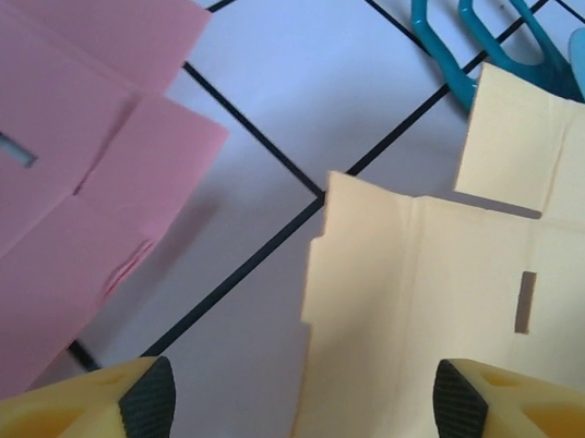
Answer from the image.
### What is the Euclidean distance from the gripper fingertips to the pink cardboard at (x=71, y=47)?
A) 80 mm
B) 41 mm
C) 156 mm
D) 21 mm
C)

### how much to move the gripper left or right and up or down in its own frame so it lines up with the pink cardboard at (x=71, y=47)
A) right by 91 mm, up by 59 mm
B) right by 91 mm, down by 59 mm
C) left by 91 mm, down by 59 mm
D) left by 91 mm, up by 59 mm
D)

